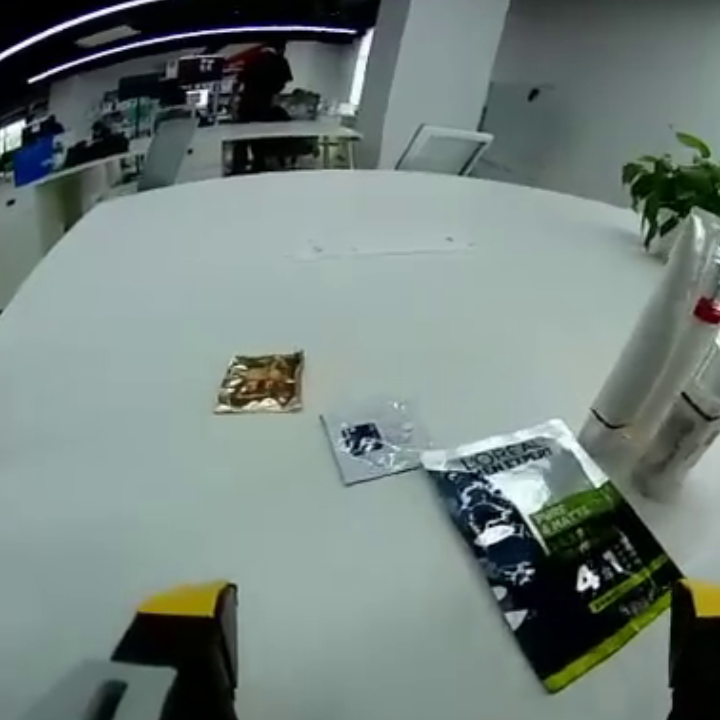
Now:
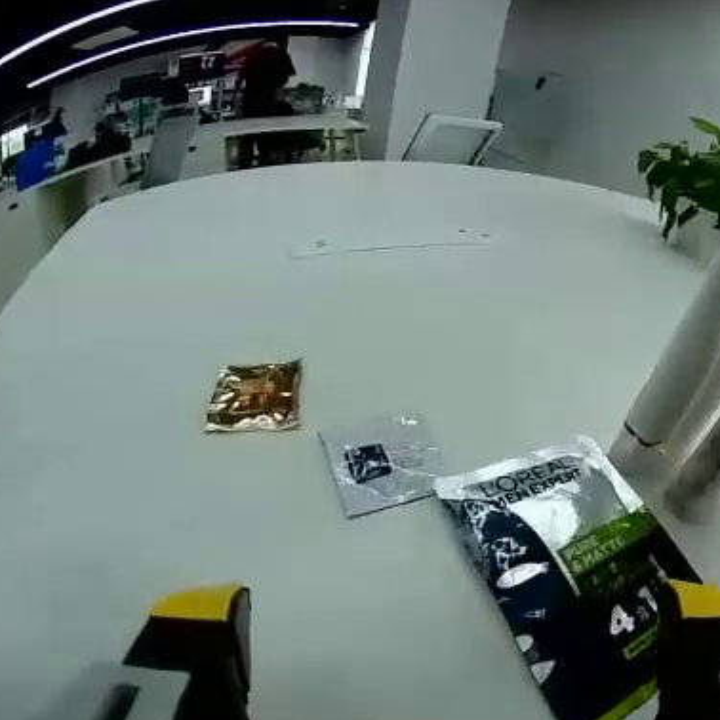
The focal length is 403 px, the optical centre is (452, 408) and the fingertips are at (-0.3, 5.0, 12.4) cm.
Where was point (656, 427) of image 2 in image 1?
[619, 411]
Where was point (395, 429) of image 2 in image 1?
[388, 411]
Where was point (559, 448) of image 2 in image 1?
[533, 430]
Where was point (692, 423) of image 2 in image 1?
[653, 409]
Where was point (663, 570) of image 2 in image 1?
[627, 538]
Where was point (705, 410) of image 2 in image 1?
[665, 397]
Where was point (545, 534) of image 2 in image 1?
[519, 502]
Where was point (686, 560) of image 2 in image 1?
[651, 533]
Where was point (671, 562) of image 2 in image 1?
[636, 533]
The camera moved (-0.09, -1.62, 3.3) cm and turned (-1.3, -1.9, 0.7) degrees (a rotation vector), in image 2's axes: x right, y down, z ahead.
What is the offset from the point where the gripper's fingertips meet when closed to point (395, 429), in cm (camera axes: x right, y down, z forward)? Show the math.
Match in image 1: (388, 411)
Lens distortion: small
Corrected for the turn = (388, 411) rotated by (1.3, 1.9, -0.7) degrees = (402, 403)
Parallax in y = 403 − 429 = -26 px
Pixels from centre = 403 − 408 = -5 px
Depth = (focal length × move down − pixels from centre × move ahead) ÷ parallax = (403 × (-1.62) − (-5) × 3.3) ÷ (-26) = (-652.86 − (-16.5)) ÷ (-26) = -636.36 ÷ (-26) = 24.5 cm
Right of the camera = (x − centre x) × depth ÷ focal length = (395 − 452) × 24.5 ÷ 403 = -3.5 cm
Down from the camera = (y − centre y) × depth ÷ focal length = (429 − 408) × 24.5 ÷ 403 = 1.3 cm
Offset = (right, down, depth) − fingertips = (-3.5, 1.3, 24.5) − (-0.3, 5.0, 12.4) = (-3.2, -3.7, 12.1) cm
Would the fingertips close on that exact spot? no
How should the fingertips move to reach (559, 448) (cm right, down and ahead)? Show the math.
Match in image 1: (533, 430)
Lens distortion: small
Corrected for the turn = (533, 430) rotated by (1.3, 1.9, -0.7) degrees = (547, 420)
Parallax in y = 420 − 448 = -28 px
Pixels from centre = 420 − 408 = 12 px
Depth = (focal length × move down − pixels from centre × move ahead) ÷ parallax = (403 × (-1.62) − 12 × 3.3) ÷ (-28) = (-652.86 − 39.6) ÷ (-28) = -692.46 ÷ (-28) = 24.7 cm
Right of the camera ≈ 6.7 cm
Down from the camera ≈ 2.6 cm
Offset = (right, down, depth) − fingertips = (6.7, 2.6, 24.7) − (-0.3, 5.0, 12.4) = (7.0, -2.4, 12.3) cm
Would the fingertips close on that exact spot? no
